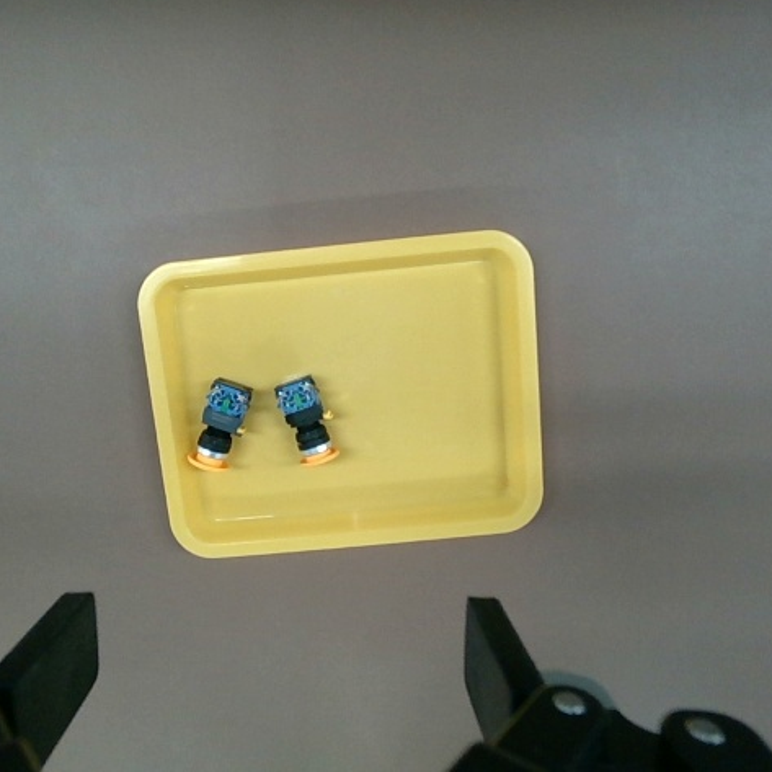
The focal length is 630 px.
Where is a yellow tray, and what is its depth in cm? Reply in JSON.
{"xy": [441, 364], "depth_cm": 56.3}
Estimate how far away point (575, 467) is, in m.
0.575
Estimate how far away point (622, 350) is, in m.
0.557
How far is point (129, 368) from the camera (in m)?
0.571
